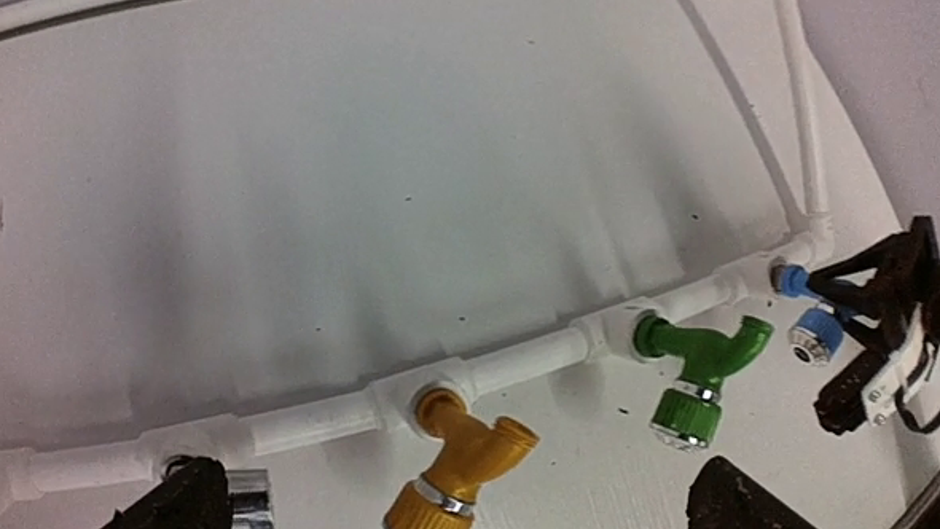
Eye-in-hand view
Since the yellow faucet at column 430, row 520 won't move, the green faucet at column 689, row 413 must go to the left in the image to meet it.
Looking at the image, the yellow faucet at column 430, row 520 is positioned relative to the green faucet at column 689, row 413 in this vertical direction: down.
